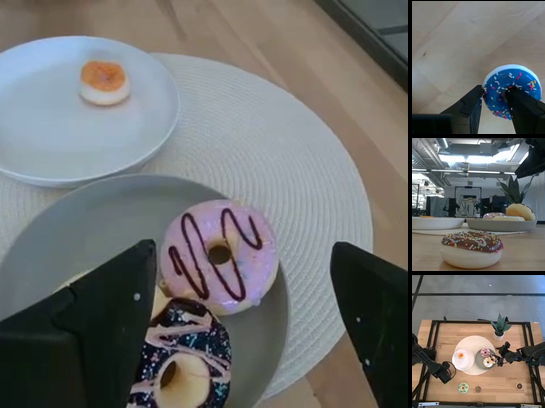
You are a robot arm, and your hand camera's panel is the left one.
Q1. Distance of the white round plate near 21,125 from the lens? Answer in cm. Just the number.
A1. 33.4

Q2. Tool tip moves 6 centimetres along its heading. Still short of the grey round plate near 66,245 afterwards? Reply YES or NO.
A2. YES

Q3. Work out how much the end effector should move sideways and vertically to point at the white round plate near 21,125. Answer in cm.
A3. left by 18.6, up by 0.5

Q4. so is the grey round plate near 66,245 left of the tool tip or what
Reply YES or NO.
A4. YES

